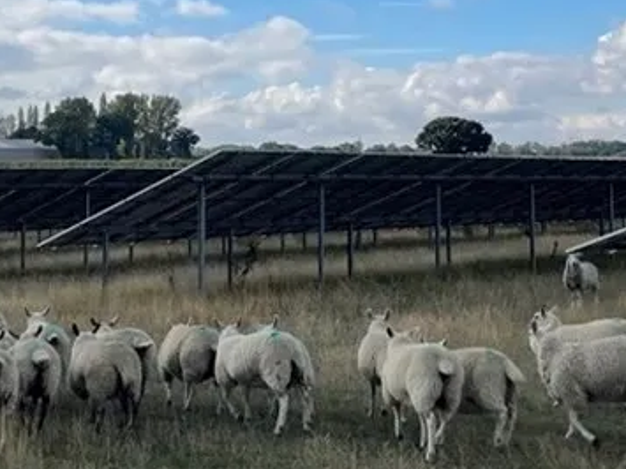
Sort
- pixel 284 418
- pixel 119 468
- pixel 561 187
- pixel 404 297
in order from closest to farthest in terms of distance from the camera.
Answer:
pixel 119 468 → pixel 284 418 → pixel 404 297 → pixel 561 187

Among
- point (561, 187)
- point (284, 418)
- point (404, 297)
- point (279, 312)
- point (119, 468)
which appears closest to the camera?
point (119, 468)

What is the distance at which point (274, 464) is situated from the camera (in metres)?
9.98

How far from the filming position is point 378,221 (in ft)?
121

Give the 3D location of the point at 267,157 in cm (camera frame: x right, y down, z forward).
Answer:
(-107, -178, 2581)

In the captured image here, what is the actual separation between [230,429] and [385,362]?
1.82 meters

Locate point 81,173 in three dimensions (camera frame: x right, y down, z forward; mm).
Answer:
(-7188, -1890, 34486)

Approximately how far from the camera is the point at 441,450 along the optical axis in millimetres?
10518

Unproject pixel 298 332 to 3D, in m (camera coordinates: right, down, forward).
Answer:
(-0.25, 1.72, 19.40)

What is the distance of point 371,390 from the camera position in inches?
528

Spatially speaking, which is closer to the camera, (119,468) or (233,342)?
(119,468)

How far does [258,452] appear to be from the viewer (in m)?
10.5

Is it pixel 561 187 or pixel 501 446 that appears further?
pixel 561 187

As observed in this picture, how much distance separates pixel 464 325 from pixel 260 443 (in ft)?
29.2

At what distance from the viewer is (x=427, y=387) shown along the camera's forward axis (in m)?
10.3

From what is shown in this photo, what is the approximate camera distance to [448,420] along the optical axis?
11.4 m

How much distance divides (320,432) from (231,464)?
5.78 ft

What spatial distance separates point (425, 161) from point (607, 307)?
774 cm

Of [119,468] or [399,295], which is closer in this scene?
[119,468]

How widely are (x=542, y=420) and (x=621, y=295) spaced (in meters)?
14.2

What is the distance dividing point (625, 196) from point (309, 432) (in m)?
31.1

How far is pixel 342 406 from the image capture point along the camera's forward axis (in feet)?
43.4

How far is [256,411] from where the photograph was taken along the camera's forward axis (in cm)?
1324
